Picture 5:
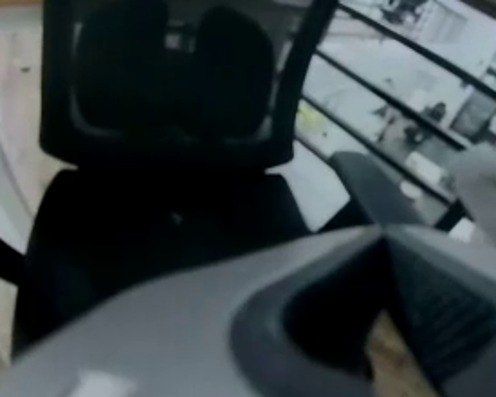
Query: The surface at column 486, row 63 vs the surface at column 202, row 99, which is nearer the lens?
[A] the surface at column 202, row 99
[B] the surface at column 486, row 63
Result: [A]
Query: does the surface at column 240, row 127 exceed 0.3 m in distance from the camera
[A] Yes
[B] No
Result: [A]
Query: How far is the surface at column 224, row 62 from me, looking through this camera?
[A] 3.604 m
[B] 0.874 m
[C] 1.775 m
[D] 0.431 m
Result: [D]
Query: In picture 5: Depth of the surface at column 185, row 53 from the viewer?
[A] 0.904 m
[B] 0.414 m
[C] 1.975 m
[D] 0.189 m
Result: [B]
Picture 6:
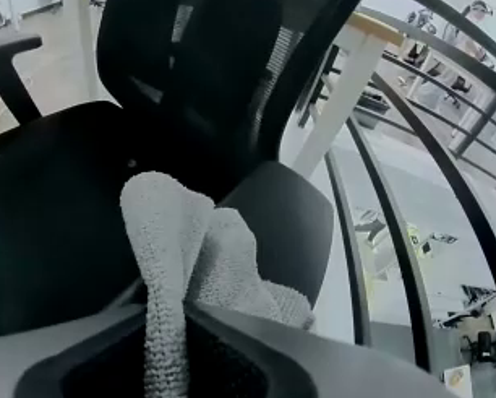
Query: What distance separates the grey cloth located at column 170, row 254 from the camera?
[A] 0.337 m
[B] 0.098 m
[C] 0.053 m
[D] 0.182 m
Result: [B]
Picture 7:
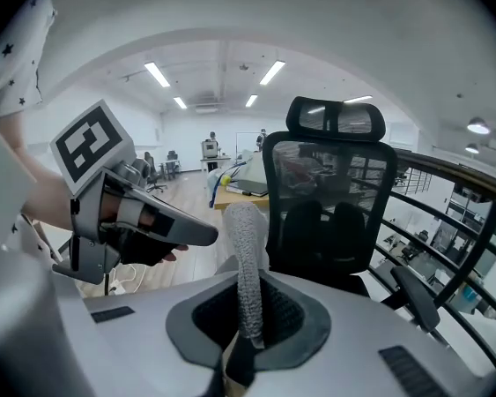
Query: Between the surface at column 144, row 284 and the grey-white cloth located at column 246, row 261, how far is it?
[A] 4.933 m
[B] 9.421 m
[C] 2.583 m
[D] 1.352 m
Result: [D]
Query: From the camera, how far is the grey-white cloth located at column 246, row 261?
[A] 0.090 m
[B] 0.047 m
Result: [A]
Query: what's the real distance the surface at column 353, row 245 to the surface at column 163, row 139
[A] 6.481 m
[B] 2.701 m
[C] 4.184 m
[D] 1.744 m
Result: [A]
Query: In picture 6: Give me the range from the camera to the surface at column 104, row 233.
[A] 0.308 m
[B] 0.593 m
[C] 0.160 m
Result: [A]
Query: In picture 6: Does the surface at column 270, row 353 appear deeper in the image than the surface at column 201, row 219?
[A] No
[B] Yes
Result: [A]
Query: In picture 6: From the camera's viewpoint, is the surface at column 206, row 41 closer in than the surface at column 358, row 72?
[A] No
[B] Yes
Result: [B]
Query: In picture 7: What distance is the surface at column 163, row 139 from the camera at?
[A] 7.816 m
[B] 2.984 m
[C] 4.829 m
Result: [C]
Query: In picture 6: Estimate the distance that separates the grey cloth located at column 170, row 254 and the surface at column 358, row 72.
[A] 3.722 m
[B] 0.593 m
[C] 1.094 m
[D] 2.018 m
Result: [B]
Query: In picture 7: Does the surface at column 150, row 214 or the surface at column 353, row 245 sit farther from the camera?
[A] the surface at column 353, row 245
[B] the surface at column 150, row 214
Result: [A]
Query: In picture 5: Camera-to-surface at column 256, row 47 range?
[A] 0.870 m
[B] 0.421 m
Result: [B]
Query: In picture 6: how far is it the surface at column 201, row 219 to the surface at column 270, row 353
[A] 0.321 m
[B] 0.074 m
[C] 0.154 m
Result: [B]
